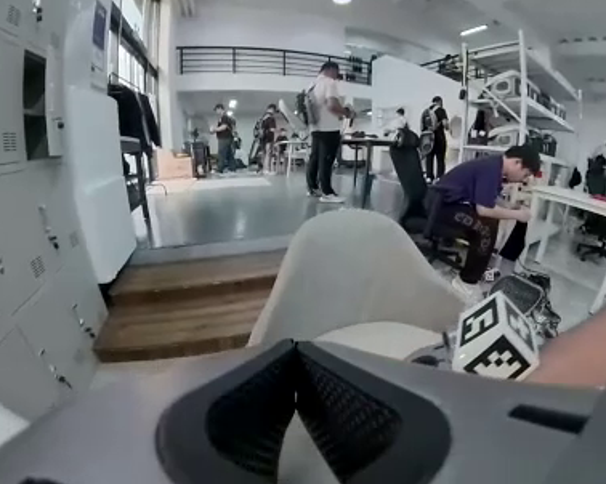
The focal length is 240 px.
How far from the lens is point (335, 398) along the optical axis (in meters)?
0.08

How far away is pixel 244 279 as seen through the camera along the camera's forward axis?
135.7 centimetres

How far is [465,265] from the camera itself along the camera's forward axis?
1.49 m

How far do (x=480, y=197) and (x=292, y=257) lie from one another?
1483 mm

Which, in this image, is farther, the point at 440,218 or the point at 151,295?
the point at 440,218

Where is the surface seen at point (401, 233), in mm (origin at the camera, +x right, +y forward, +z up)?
(222, 526, 18)

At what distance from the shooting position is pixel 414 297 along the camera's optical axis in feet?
1.71

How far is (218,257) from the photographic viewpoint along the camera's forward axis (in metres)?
1.59

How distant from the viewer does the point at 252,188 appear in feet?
11.30

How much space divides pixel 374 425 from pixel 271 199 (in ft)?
9.33

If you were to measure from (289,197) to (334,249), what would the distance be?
245.7cm

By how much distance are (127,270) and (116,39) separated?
3.20 meters

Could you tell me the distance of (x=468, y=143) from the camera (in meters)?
1.91

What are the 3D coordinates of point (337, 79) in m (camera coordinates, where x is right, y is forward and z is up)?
(0.397, 2.299, 1.761)

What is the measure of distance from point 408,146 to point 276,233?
1203mm

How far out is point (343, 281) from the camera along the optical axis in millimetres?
519

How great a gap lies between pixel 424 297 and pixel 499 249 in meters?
1.98

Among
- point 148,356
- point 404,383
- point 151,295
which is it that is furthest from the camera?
point 151,295

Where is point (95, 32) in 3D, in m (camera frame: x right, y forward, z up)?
(-1.766, 1.208, 1.783)

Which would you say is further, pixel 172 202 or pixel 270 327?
pixel 172 202

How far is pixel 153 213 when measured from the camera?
2.23 meters

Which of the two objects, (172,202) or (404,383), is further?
(172,202)

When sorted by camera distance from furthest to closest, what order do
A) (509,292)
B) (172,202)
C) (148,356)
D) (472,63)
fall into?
1. (172,202)
2. (472,63)
3. (509,292)
4. (148,356)
